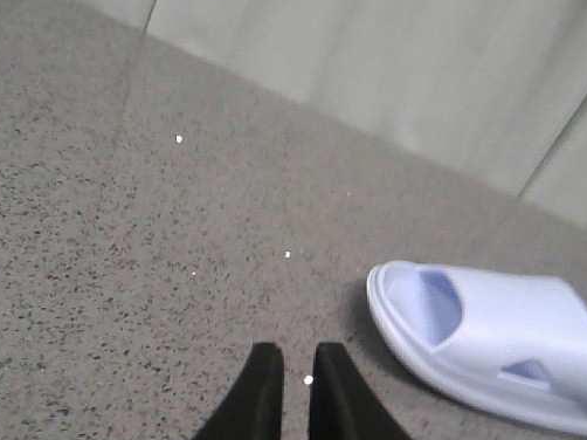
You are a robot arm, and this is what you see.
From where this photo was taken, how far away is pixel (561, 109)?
23.2 in.

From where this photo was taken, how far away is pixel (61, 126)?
14.8 in.

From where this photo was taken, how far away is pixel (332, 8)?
22.2 in.

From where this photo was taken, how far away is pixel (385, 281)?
13.0 in.

